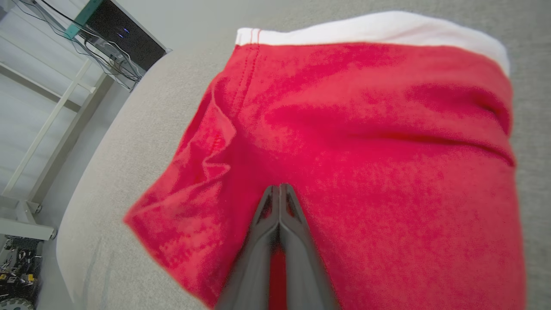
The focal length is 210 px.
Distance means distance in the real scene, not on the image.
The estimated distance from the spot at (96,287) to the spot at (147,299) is 111 millimetres.
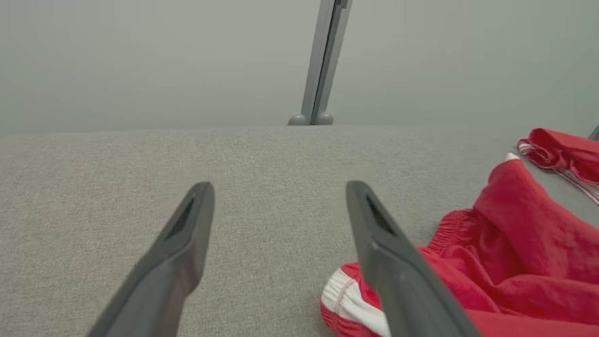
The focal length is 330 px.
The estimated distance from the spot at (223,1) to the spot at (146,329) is 586 millimetres.
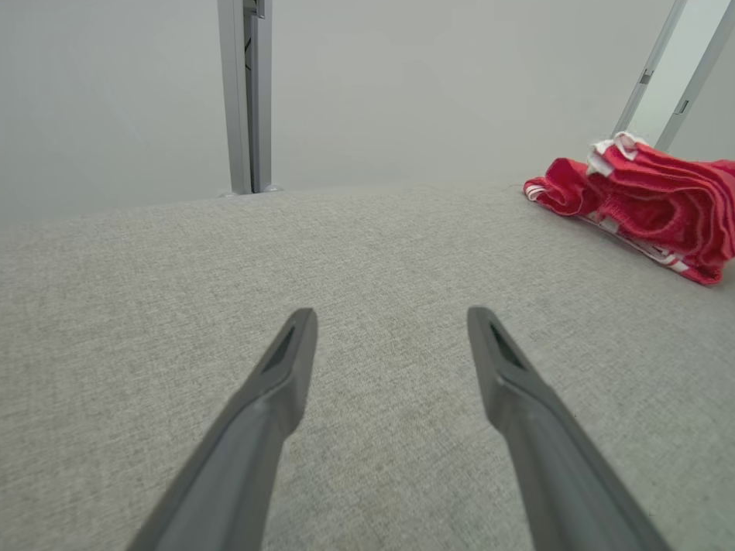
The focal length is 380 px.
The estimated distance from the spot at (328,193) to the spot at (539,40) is 646 millimetres.
